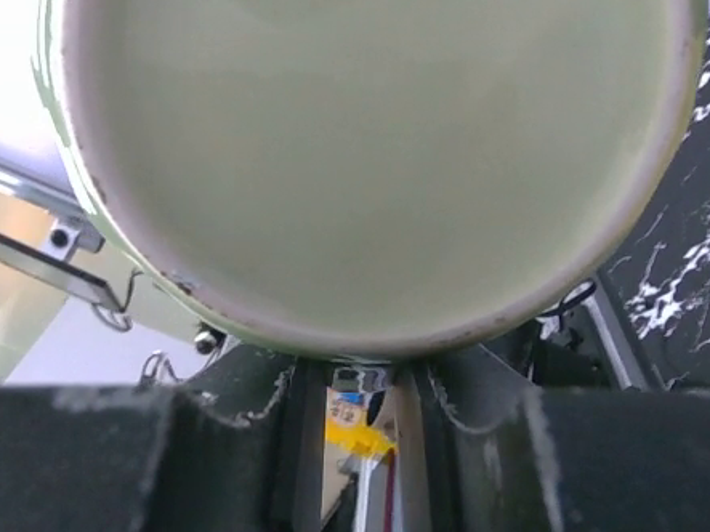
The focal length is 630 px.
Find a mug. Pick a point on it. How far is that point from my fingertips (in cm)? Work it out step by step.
Where the fingertips would meet: pixel (361, 276), depth ≈ 14.9 cm
Mug: pixel (367, 52), depth ≈ 7.2 cm
Ahead = object depth - fingertip depth = 7.2 - 14.9 = -7.7 cm
Right of the fingertips ≈ 0.2 cm
Down from the fingertips ≈ -3.6 cm
Straight-line distance = √(ahead² + right² + down²) = √((-7.7)² + 0.2² + (-3.6)²) = 8.5 cm
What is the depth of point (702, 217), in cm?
53.7
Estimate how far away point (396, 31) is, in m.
0.072
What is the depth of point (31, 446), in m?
0.032
